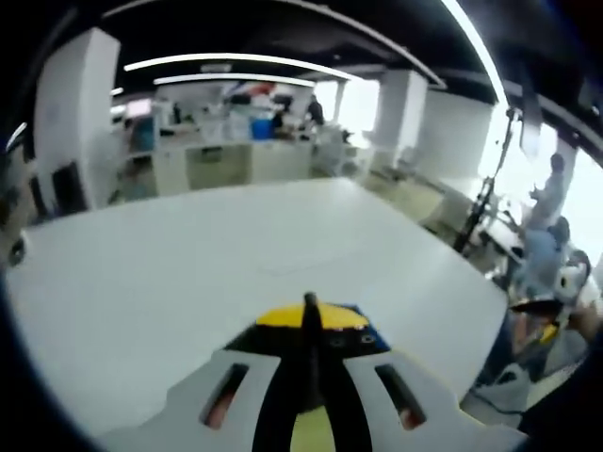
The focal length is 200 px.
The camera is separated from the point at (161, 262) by 463 millimetres.
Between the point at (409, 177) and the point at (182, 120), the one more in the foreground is the point at (409, 177).
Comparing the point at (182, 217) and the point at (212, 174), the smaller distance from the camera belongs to the point at (182, 217).
